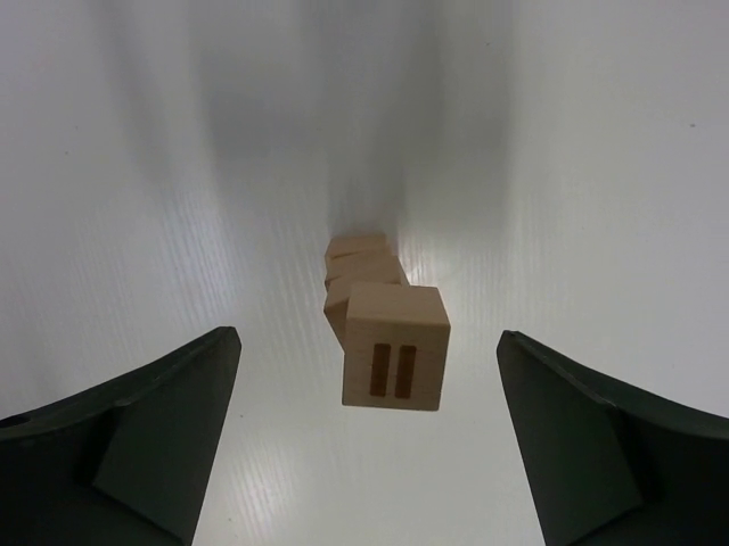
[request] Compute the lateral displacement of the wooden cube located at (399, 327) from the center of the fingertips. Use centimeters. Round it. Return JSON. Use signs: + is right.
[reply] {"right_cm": 1}
